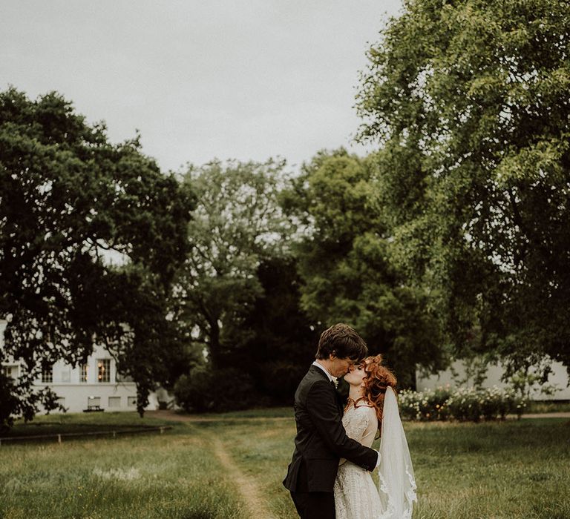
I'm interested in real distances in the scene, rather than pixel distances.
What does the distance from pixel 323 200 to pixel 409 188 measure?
889 inches

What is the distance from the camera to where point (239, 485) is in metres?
13.5

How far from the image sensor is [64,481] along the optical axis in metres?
12.8

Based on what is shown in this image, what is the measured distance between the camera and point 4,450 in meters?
20.6

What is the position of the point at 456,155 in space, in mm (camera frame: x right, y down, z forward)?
(4383, -2660, 16094)

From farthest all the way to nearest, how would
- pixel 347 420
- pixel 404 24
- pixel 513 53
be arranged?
pixel 404 24 > pixel 513 53 > pixel 347 420

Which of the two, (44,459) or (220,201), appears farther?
(220,201)

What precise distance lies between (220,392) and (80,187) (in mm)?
28938

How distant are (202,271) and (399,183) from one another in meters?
30.8

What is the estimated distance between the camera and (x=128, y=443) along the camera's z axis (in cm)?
2302

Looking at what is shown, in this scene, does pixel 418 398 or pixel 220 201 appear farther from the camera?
pixel 220 201

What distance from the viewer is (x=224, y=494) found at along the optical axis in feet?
36.7

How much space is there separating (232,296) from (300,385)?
41.9 m

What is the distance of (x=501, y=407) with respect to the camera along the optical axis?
1037 inches

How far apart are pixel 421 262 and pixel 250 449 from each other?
8210mm

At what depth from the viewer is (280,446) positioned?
20562 millimetres

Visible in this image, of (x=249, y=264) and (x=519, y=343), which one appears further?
(x=249, y=264)

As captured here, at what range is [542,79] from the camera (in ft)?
47.5

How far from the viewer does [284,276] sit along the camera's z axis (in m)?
51.8

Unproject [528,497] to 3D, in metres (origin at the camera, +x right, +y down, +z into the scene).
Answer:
(3.70, 3.62, 9.56)

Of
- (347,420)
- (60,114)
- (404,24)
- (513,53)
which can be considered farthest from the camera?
(60,114)

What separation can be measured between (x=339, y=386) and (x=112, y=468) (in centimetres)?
2673

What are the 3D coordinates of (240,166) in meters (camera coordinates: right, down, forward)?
(-3.49, -7.24, 49.03)
